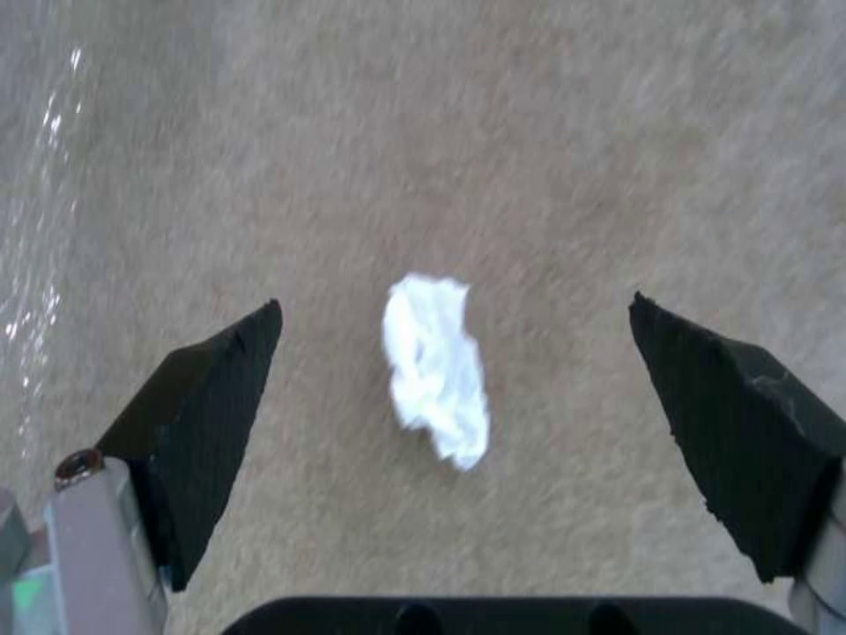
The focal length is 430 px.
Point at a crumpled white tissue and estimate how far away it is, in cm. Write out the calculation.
Pixel: (435, 369)
Endpoints: (391, 379), (481, 365)
Size in the image = √((481 - 391)² + (379 - 365)²) = 91 px
Real size ≈ 4.1 cm
Distance = focal length · real size / size in the image = 430 · 4.1 / 91 = 19.4 cm
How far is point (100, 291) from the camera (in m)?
0.228
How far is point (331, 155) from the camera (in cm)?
23.0
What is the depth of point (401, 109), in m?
0.232
